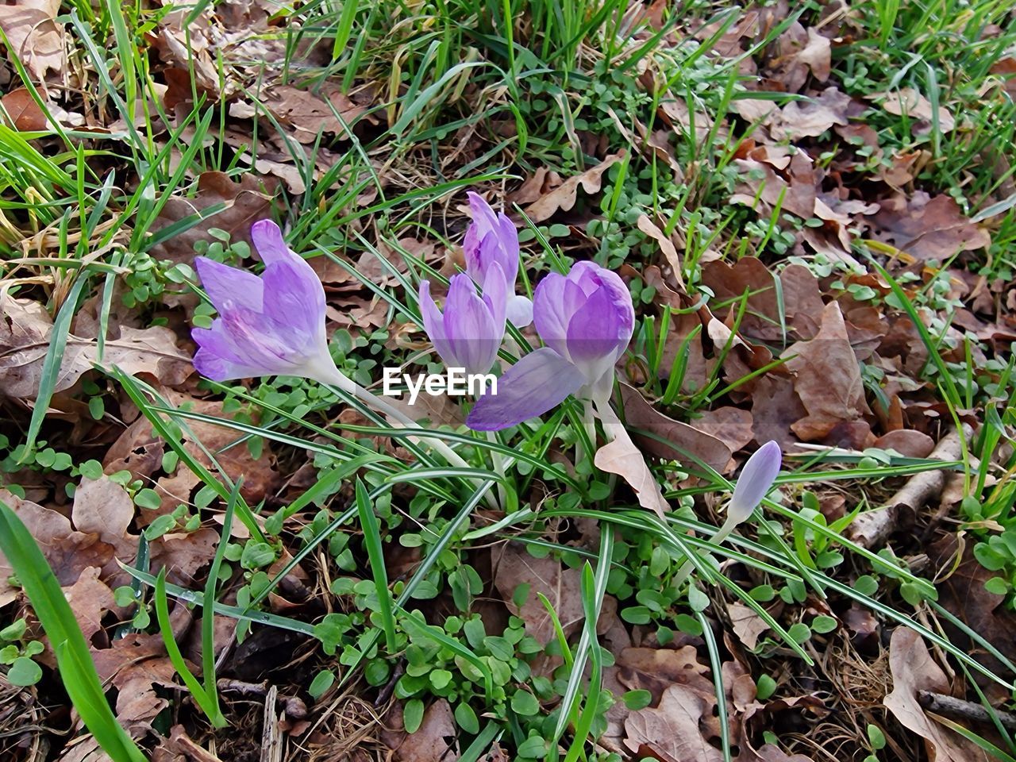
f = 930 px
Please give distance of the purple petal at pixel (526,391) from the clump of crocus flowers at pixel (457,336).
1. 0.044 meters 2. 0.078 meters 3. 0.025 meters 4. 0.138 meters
3.
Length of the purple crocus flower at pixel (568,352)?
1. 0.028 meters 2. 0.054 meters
2.
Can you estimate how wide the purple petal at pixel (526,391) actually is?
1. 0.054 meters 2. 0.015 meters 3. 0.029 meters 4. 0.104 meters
2.
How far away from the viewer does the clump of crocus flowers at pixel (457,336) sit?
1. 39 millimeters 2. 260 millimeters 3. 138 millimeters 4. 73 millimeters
2.
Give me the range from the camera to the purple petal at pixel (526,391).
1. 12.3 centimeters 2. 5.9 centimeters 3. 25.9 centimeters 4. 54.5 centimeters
3.
